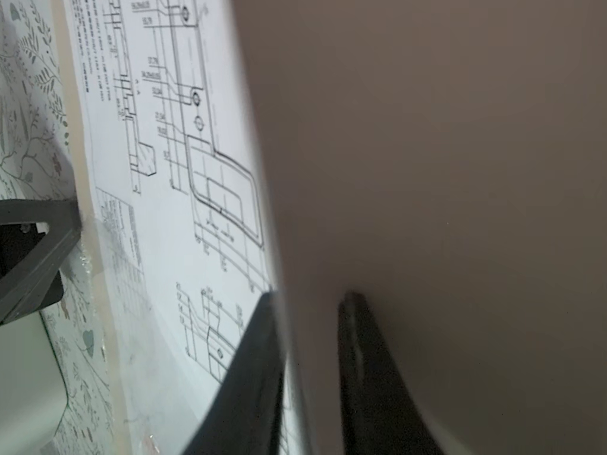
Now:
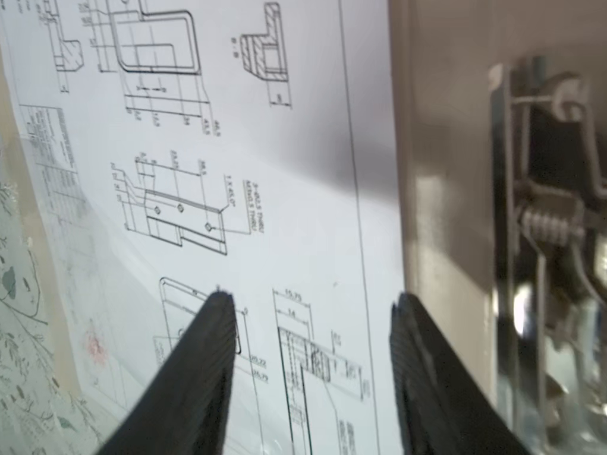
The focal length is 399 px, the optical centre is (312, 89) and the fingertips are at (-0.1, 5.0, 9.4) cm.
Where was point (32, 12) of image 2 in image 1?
[112, 104]
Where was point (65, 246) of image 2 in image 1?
[129, 334]
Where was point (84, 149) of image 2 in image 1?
[151, 256]
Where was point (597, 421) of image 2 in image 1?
out of view
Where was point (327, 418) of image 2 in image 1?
out of view
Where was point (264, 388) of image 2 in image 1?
out of view
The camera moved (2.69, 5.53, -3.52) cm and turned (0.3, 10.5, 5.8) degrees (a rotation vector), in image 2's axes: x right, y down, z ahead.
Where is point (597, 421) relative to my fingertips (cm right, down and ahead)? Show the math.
Same point in image 1: out of view, so can't triangulate
Depth by eye ≈ 9.7 cm
Right of the camera ≈ 6.9 cm
Down from the camera ≈ 7.6 cm
From the fingertips = (right, down, depth) - fingertips = (6.9, 7.6, 9.7) - (-0.1, 5.0, 9.4) = (7.0, 2.6, 0.3) cm
Would closing now pinch that exact spot? no
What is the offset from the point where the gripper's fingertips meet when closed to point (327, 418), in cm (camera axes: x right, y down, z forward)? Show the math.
Same point in image 1: out of view, so can't triangulate
Depth by eye ≈ 14.4 cm
Right of the camera ≈ 0.5 cm
Down from the camera ≈ 11.2 cm
From the fingertips = (right, down, depth) - fingertips = (0.5, 11.2, 14.4) - (-0.1, 5.0, 9.4) = (0.6, 6.2, 5.0) cm
Would closing now pinch that exact spot? no
